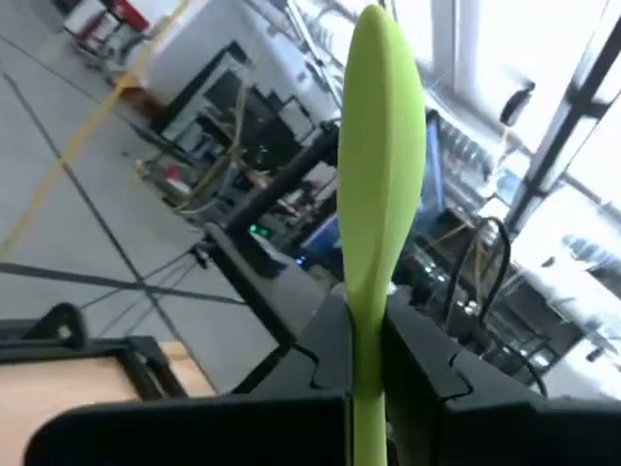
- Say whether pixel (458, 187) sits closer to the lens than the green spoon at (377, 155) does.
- No.
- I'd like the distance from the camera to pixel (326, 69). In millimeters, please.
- Approx. 4914 mm.
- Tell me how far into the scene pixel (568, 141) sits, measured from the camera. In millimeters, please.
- Approx. 2105 mm.
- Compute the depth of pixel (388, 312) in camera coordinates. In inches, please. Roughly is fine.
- Approx. 4 in.
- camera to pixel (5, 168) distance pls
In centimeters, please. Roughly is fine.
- Approx. 253 cm.
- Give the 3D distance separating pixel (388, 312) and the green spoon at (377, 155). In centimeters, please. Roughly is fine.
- Approx. 3 cm.
